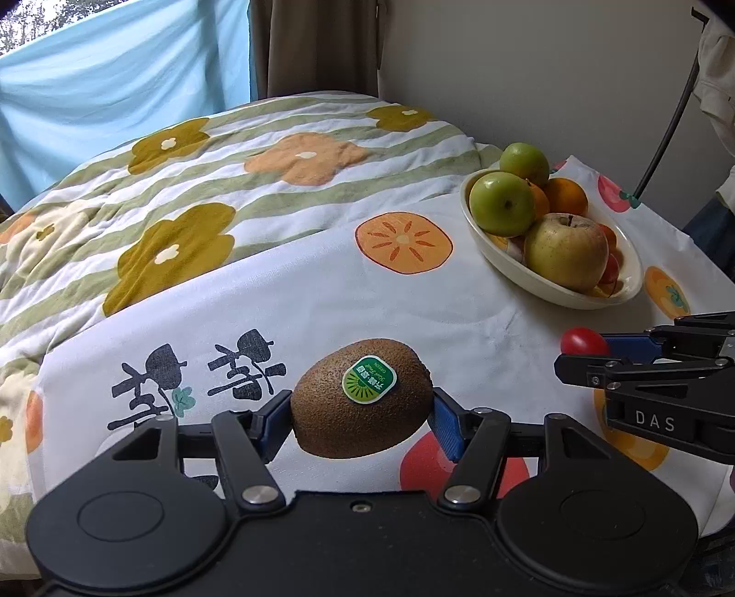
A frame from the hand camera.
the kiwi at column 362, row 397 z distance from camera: 12.3 centimetres.
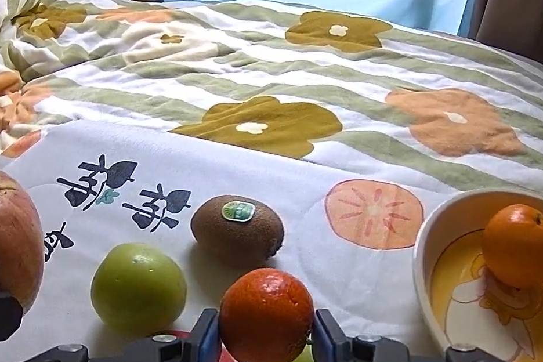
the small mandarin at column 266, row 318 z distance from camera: 12.9 centimetres.
